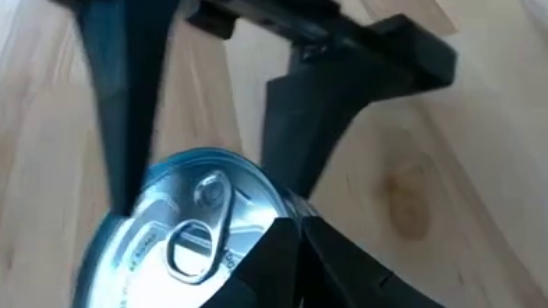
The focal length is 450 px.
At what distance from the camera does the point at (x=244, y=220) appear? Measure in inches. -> 5
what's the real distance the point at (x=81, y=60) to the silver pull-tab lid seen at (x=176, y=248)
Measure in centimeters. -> 22
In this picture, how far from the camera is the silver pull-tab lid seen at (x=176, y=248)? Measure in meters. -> 0.13
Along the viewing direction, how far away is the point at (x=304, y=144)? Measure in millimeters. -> 164
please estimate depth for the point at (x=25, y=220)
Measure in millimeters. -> 225
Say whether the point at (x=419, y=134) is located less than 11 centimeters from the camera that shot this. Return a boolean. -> False
